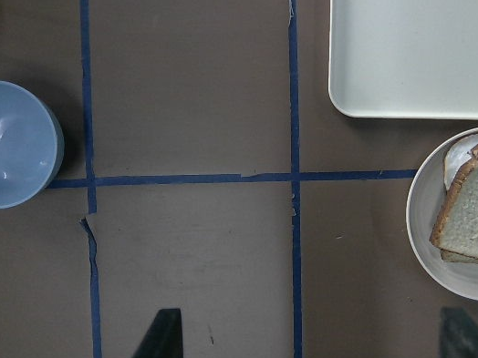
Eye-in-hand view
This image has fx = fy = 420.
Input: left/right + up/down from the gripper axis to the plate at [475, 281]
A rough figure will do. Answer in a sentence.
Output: The in-plane displacement from the gripper axis to the plate at [475, 281] amounts to 0.23 m right and 0.11 m down.
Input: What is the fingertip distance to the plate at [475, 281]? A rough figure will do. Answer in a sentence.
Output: Measured from the fingertips, the plate at [475, 281] is 0.42 m away.
